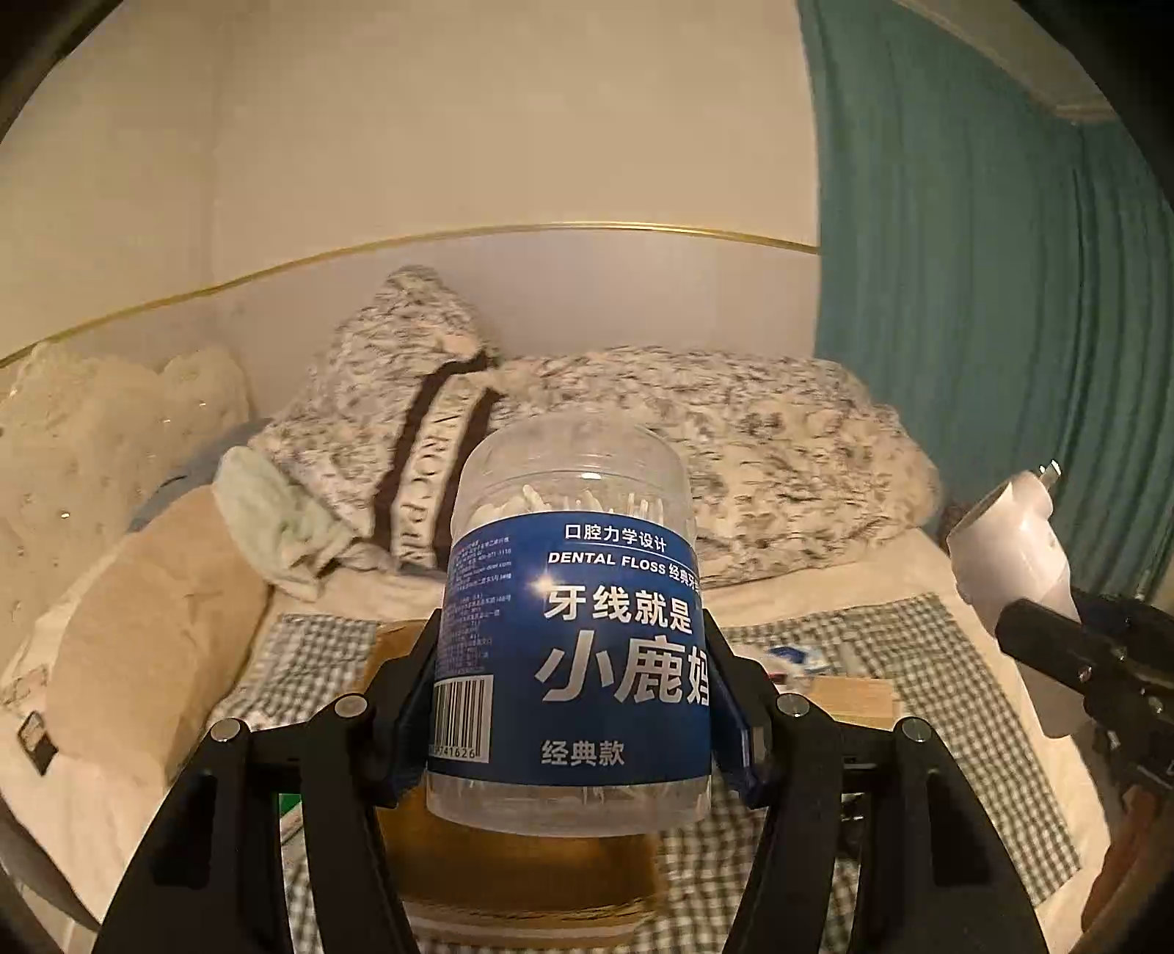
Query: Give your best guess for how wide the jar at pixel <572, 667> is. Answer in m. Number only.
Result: 0.052
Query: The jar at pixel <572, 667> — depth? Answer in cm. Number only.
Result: 7.1
